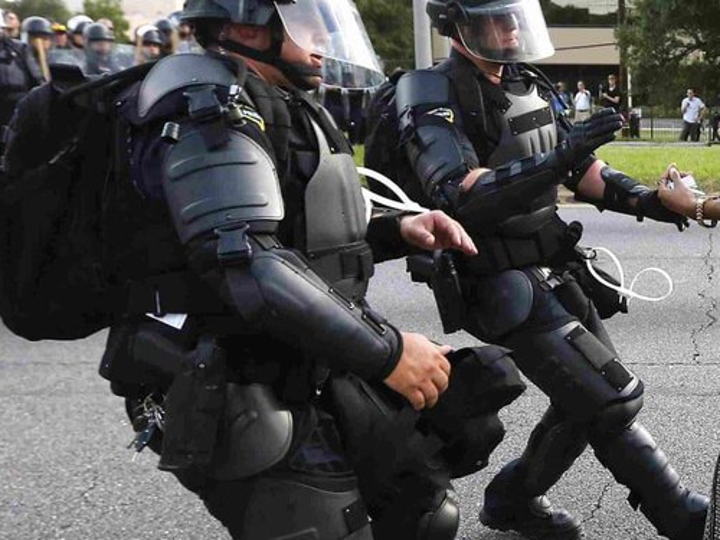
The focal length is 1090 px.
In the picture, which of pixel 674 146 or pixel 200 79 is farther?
pixel 674 146

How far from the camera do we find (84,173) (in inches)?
89.8

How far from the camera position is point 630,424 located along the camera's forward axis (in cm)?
332

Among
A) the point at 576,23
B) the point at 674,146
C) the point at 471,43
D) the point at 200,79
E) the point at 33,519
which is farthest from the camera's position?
the point at 576,23

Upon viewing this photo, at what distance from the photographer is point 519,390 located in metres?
2.07

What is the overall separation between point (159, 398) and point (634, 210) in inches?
65.2

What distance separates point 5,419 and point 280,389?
11.2ft

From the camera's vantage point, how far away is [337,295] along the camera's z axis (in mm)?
2120

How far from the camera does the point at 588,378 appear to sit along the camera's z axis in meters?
3.20

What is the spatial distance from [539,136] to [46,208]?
1609 mm

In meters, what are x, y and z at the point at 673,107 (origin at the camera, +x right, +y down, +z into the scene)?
(11.45, -6.00, 39.28)

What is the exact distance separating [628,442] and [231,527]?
1.49 meters

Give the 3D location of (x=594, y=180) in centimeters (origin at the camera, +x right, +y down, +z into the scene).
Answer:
(74, -28, 340)

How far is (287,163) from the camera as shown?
2197mm

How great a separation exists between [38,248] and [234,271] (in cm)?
51

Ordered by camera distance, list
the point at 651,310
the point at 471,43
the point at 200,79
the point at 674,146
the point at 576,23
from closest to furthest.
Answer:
the point at 200,79, the point at 471,43, the point at 651,310, the point at 674,146, the point at 576,23

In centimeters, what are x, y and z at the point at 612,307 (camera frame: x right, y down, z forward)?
(83, 12, 353)

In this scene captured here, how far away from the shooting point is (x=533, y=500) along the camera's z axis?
143 inches

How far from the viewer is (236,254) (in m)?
1.95

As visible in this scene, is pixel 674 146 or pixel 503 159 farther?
pixel 674 146

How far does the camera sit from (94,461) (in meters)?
4.59

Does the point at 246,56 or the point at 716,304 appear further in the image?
the point at 716,304
